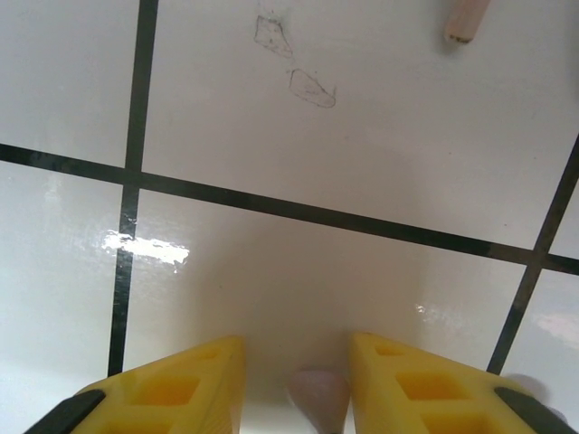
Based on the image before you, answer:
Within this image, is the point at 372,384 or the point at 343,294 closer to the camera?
the point at 372,384

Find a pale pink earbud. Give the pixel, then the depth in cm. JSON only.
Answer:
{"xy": [318, 398], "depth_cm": 9.1}

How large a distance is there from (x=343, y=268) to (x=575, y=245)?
0.056 metres

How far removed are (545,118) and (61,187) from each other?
113 mm

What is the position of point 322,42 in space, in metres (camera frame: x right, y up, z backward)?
(0.007, 0.038, -0.076)

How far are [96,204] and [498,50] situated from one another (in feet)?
0.318

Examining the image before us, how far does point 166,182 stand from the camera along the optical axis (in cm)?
8.4

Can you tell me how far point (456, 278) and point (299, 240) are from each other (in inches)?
1.58

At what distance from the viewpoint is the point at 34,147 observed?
3.24 inches

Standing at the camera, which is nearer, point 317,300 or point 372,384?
point 372,384

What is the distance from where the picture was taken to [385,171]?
8.2 centimetres

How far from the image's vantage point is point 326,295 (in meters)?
0.090

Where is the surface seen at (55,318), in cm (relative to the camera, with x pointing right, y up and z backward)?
(-6.1, -2.6, -9.3)

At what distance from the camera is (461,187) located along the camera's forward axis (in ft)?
0.271

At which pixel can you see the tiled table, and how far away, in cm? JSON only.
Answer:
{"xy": [361, 136], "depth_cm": 8.0}

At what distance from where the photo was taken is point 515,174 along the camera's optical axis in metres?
0.082

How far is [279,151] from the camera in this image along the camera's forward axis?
0.267 ft

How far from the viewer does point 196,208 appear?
85mm

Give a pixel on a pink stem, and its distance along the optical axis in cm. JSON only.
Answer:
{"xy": [467, 21], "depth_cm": 7.2}
